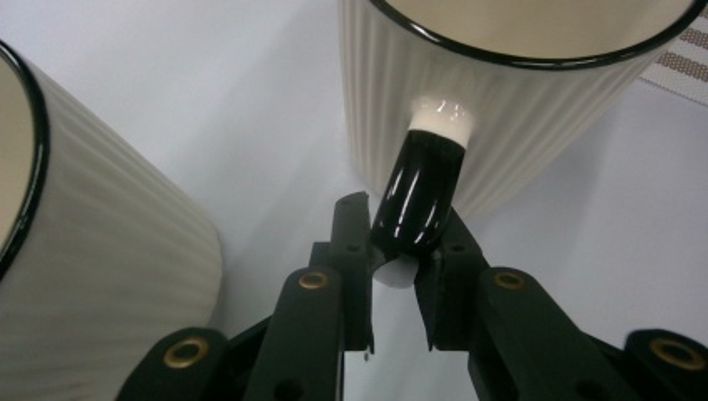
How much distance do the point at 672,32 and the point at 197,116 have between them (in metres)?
0.181

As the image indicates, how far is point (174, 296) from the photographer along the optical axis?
0.358ft

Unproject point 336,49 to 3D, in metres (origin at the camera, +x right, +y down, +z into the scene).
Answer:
(-0.010, -0.082, 0.196)

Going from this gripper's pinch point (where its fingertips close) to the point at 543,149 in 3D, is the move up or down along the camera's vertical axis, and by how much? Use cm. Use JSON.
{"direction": "up", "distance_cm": 2.3}

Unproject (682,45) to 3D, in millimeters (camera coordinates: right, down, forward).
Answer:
(176, -83, 194)

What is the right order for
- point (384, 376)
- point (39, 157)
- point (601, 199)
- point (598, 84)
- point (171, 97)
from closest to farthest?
1. point (39, 157)
2. point (598, 84)
3. point (384, 376)
4. point (601, 199)
5. point (171, 97)

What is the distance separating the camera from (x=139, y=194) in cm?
8.8

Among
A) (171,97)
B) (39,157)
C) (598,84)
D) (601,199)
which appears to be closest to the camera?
(39,157)

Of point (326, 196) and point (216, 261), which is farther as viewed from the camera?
point (326, 196)

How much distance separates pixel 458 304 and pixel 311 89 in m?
0.144

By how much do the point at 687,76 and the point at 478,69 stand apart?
19.6 centimetres

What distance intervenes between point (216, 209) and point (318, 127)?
0.202ft

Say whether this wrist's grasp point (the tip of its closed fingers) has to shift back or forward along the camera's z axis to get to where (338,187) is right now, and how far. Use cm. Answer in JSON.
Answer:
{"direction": "forward", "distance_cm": 5.4}

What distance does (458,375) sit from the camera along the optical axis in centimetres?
13.9

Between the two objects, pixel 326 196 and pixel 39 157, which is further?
pixel 326 196

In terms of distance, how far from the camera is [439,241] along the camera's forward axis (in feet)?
0.258

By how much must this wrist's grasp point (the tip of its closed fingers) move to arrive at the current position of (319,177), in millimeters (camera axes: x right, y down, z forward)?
(-26, -18, 55)

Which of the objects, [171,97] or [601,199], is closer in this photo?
[601,199]

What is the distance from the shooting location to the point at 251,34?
201 mm

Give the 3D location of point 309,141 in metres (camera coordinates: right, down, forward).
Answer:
(-0.022, -0.029, 0.176)

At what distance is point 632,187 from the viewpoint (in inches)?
6.51

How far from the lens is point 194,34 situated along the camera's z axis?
201 millimetres

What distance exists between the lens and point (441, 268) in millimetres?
73

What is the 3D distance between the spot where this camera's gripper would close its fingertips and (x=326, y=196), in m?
0.057

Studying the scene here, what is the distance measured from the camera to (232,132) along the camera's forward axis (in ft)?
0.585

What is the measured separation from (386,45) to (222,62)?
0.491 ft
